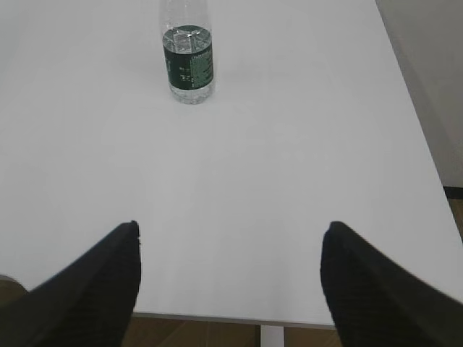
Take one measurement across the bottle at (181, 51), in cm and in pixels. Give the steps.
True size ≈ 5.6 cm
Edges: (164, 53), (211, 48)
Apparent size = √((211 − 164)² + (53 − 48)²) = 47 px
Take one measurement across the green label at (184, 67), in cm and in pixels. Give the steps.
True size ≈ 5.6 cm
Edges: (167, 69), (213, 66)
Apparent size = √((213 − 167)² + (69 − 66)²) = 46 px
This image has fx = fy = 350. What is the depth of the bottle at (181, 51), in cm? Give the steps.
Distance from the camera = focal length × true size / apparent size = 350 × 5.6 / 47 = 41.7 cm
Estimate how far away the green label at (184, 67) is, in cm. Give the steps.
Distance from the camera = focal length × true size / apparent size = 350 × 5.6 / 46 = 42.6 cm
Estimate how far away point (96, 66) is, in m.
0.509
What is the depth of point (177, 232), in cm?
36.0
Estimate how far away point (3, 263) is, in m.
0.336
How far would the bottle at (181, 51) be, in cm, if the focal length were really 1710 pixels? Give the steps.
Distance from the camera = focal length × true size / apparent size = 1710 × 5.6 / 47 = 203.7 cm
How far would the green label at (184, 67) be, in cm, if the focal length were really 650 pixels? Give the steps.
Distance from the camera = focal length × true size / apparent size = 650 × 5.6 / 46 = 79.1 cm
